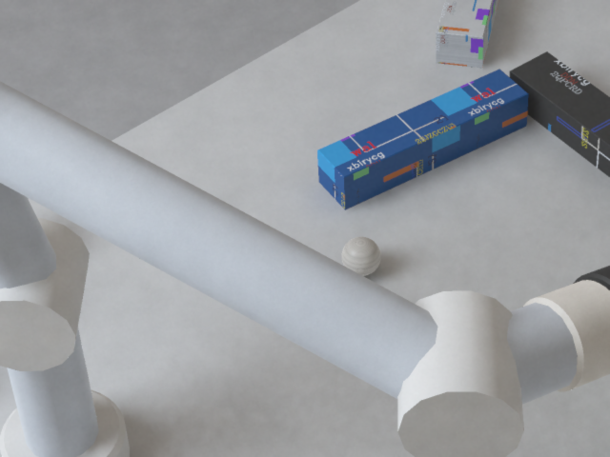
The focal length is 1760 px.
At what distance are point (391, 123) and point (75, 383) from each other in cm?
43.3

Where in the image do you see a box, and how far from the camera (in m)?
[421, 138], 1.553 m

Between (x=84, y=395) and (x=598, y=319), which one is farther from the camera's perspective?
(x=84, y=395)

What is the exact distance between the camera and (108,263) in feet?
4.978

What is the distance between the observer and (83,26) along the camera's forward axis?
9.463 ft

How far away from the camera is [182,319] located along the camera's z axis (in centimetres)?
146.6

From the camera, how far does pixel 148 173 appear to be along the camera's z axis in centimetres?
106.8

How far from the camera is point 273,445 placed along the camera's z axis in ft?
4.483

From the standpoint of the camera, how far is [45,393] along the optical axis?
1.266 metres

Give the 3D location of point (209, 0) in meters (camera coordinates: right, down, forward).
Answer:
(-0.159, -0.378, 2.918)

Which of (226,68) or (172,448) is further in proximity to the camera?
(226,68)

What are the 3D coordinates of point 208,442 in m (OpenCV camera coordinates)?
(-0.075, 0.167, 1.371)

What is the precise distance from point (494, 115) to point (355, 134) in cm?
12.8

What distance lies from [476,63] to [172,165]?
0.309 metres

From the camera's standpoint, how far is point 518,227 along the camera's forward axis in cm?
152.5

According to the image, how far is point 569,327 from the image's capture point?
3.519ft

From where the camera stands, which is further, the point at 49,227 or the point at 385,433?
the point at 385,433

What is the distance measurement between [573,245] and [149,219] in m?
0.554
